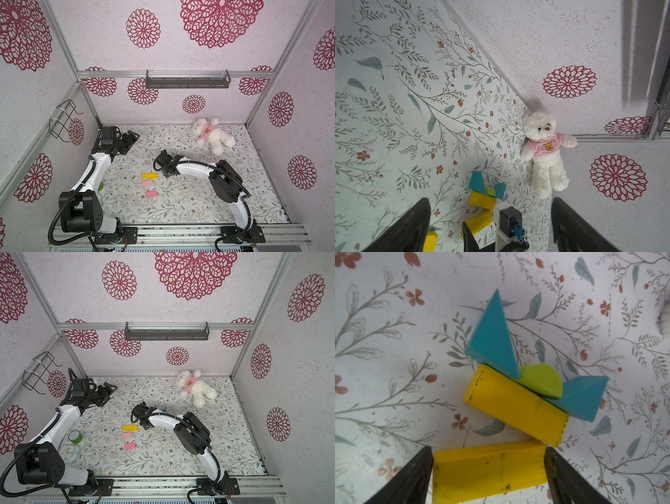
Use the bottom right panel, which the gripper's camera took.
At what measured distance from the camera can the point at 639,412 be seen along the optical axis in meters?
0.198

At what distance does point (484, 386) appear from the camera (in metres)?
0.103

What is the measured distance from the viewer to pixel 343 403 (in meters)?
0.081

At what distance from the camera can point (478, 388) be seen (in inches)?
4.00

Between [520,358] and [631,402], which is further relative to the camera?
[631,402]

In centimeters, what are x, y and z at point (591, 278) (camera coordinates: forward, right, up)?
(16.6, 9.7, 10.2)

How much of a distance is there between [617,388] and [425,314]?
218 millimetres

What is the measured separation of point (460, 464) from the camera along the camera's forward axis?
0.314ft

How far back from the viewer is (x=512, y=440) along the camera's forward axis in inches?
5.08

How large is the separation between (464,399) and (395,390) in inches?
1.95

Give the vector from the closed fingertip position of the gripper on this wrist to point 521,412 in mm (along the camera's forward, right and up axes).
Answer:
(21, 24, 24)

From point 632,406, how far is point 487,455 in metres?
0.196

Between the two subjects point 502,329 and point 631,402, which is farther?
point 631,402

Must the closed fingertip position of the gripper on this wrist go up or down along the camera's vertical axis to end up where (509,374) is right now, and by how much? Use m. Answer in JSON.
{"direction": "up", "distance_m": 0.052}

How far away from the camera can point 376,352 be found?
0.088 m

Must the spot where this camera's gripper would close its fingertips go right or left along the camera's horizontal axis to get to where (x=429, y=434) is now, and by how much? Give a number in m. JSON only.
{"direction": "left", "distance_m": 0.046}

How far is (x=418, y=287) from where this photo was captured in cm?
9.8

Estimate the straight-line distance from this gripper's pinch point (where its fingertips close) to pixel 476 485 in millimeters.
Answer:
25

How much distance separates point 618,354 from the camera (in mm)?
183

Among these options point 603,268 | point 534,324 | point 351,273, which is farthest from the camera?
point 603,268

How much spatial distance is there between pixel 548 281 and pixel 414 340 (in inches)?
5.26

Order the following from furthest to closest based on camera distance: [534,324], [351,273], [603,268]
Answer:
1. [603,268]
2. [534,324]
3. [351,273]

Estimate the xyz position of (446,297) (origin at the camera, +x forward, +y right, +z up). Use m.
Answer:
(0.106, -0.044, 0.059)

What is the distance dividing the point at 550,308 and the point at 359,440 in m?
0.185

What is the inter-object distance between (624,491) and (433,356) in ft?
0.851

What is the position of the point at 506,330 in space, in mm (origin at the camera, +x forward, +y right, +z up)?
(94, 3, 29)
